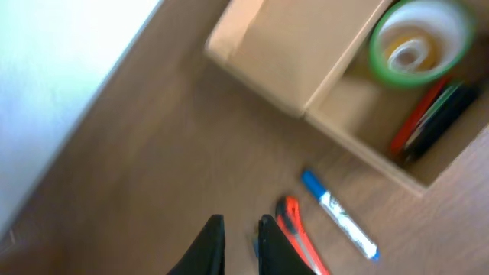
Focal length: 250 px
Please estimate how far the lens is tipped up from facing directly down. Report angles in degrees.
about 19 degrees
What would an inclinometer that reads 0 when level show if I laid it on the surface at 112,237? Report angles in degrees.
about 0 degrees
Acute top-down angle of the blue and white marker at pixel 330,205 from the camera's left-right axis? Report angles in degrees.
about 48 degrees
